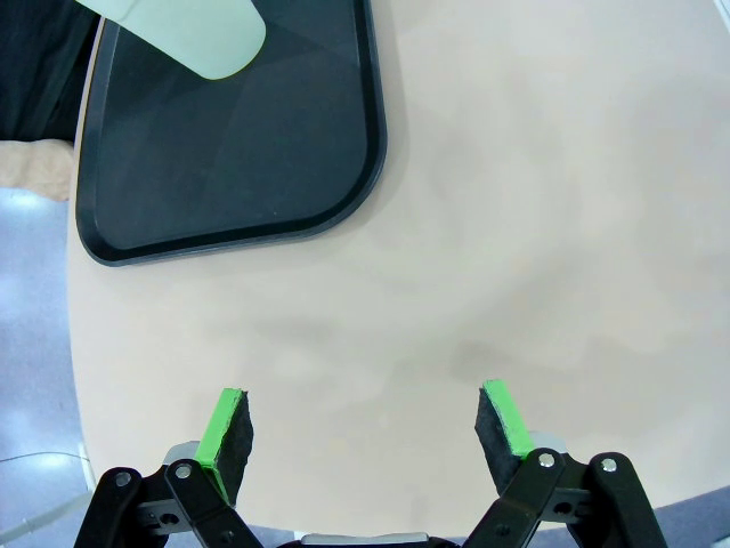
Q: I need to know: is pixel (582, 477) nearer the camera than pixel (16, 291) is?
A: Yep
Q: Does pixel (281, 130) appear closer to the camera than pixel (522, 461) in this picture?
A: Nope
Q: Please determine how far apart pixel (582, 477) and pixel (281, 130) are.
A: 10.1 inches
Q: pixel (309, 363) further than 20 inches from cam
A: Nope
Q: Distance of pixel (209, 194) from the lens?
A: 10.6 inches
Q: Compute the depth of pixel (261, 290) in camera coordinates.
A: 10.3 inches
Q: How far from pixel (16, 291) is pixel (261, 290)?
A: 81.7 inches
